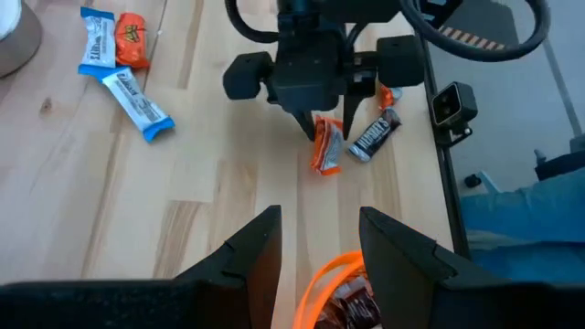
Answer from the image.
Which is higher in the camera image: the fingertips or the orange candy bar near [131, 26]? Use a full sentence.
The orange candy bar near [131, 26] is higher in the camera image.
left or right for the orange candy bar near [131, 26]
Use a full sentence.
The orange candy bar near [131, 26] is positioned to the gripper's left.
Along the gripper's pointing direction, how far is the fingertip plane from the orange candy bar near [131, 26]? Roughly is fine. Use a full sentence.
Only counting the approach direction, the orange candy bar near [131, 26] is forward of the fingertip plane by 0.27 m.
